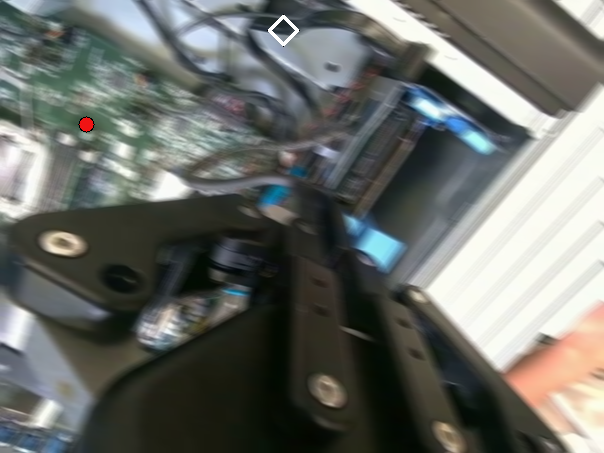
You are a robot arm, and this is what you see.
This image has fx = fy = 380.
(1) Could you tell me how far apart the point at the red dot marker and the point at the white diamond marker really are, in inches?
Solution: 8.1 inches
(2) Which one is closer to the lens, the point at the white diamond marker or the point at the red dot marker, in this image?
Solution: the point at the white diamond marker
